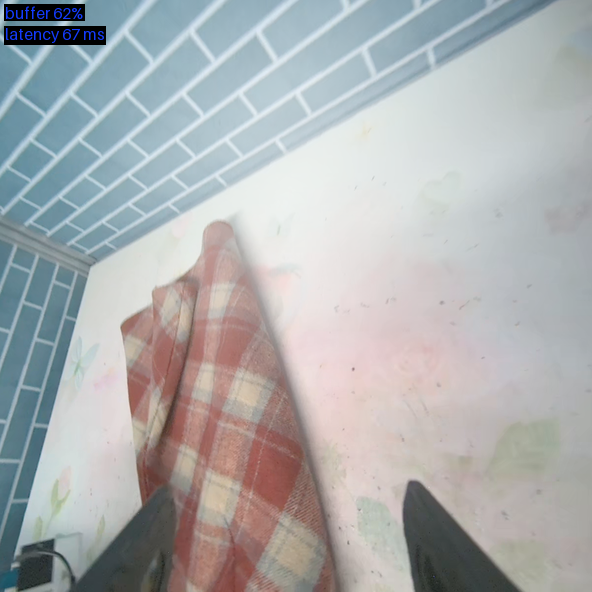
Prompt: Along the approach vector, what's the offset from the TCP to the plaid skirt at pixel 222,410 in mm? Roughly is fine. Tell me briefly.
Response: Around 202mm to go.

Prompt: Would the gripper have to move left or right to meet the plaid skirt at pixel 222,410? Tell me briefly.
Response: That's left.

